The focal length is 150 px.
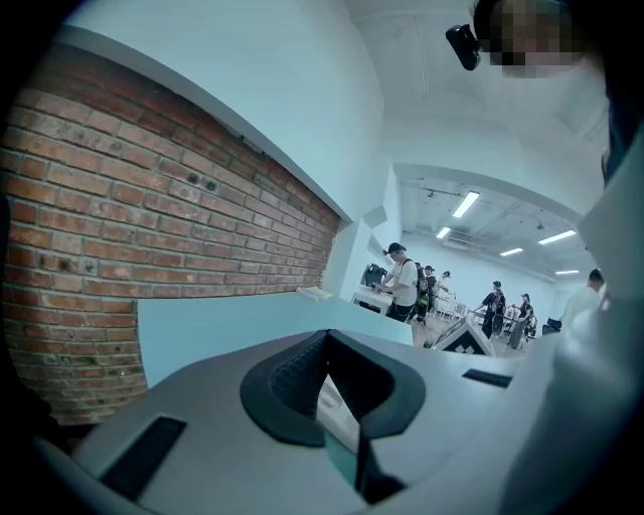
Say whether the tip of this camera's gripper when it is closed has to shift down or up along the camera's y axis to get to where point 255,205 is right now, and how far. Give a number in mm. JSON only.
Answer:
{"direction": "up", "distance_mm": 284}

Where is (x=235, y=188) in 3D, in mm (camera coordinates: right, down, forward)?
(-362, -277, 548)

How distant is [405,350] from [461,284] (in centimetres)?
604.1

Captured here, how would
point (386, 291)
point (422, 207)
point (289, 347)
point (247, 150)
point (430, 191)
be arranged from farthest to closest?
1. point (422, 207)
2. point (430, 191)
3. point (386, 291)
4. point (247, 150)
5. point (289, 347)

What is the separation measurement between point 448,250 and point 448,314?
2131mm

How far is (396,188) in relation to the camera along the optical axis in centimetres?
279.3

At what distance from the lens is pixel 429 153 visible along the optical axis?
1.11 meters

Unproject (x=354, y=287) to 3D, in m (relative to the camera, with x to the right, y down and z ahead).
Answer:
(0.332, 0.340, 1.587)

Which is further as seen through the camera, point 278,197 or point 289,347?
point 278,197

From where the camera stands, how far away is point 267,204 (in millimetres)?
703

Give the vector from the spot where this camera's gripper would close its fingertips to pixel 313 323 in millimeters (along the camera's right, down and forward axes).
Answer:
(-55, 261, 556)

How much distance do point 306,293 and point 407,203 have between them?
151.94 inches

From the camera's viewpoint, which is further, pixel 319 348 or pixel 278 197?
pixel 278 197

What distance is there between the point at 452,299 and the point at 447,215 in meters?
2.73

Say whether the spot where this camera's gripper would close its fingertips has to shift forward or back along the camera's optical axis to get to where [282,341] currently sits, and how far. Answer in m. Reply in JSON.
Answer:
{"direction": "back", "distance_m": 0.021}

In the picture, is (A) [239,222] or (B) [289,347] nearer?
(B) [289,347]

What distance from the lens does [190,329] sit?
33.6 centimetres

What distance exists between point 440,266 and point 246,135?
5817mm

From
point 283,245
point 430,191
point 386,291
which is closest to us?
point 283,245

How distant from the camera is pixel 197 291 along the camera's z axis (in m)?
0.50

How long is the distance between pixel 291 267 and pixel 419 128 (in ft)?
6.14

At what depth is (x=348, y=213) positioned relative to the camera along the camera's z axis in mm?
1174

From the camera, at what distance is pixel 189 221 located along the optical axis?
0.43 meters

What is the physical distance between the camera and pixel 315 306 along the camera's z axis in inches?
34.78

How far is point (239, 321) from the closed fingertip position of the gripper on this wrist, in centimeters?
52.9

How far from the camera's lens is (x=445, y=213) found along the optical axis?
3338 mm

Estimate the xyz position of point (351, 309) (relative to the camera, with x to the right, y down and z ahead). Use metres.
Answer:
(0.197, 0.379, 1.024)
